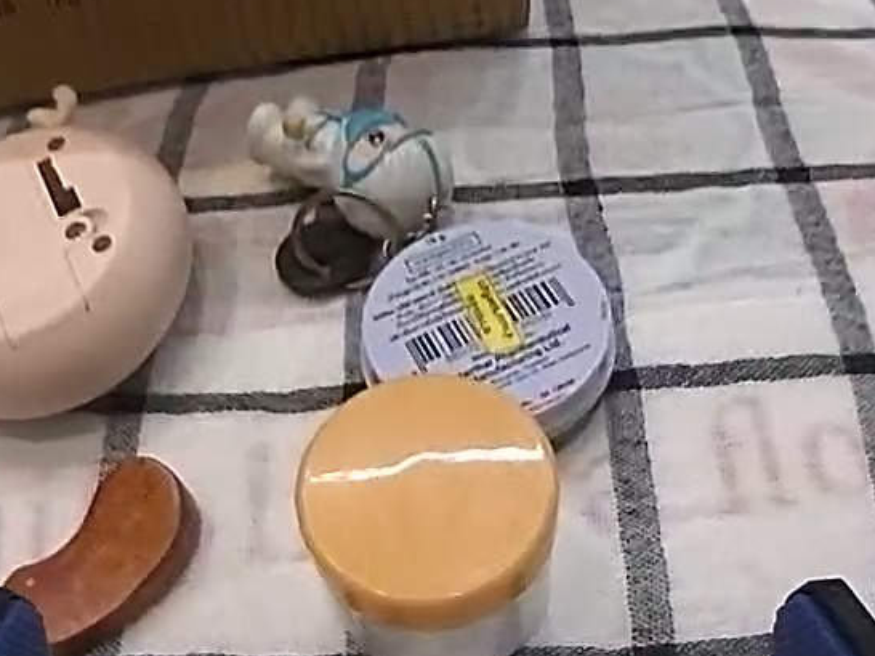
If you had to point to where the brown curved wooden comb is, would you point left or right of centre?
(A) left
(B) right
A
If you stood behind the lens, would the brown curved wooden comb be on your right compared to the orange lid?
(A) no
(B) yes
A
